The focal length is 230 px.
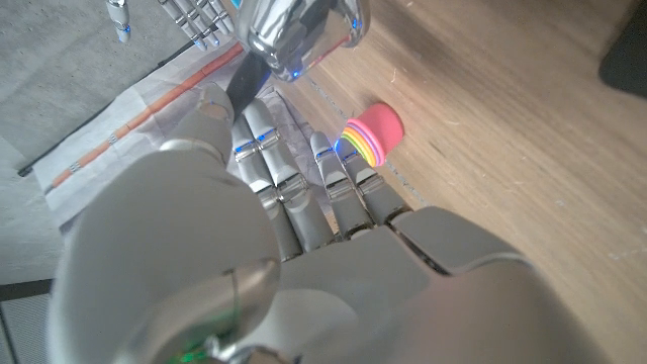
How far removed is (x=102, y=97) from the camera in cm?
80.2

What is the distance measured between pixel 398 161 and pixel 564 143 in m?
0.209

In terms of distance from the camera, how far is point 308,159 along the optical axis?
694 mm

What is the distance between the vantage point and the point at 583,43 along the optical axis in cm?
10.4

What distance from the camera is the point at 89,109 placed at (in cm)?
80.5

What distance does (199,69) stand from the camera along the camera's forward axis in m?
0.810

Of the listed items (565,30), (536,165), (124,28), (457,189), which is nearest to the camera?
(565,30)

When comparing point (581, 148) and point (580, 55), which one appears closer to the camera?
point (580, 55)

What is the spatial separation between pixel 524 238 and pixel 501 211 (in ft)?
0.100

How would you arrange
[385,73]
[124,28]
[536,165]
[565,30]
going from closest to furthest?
[565,30]
[536,165]
[385,73]
[124,28]

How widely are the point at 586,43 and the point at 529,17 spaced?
0.088ft

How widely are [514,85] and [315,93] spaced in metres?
0.365

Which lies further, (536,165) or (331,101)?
(331,101)

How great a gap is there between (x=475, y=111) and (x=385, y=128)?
9.9 cm

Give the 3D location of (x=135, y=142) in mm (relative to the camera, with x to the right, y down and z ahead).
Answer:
(-618, -141, 766)

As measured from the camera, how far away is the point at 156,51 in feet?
2.651

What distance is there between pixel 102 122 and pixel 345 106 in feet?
2.987

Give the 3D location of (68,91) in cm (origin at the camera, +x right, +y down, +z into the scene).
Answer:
(-80.9, -28.5, 73.3)

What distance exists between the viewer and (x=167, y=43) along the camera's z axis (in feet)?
2.668

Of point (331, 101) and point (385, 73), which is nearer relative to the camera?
point (385, 73)

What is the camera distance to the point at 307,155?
69.7 centimetres

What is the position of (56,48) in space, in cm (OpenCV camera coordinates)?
(-75.2, -36.7, 65.0)

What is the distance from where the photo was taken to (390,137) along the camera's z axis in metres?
0.268
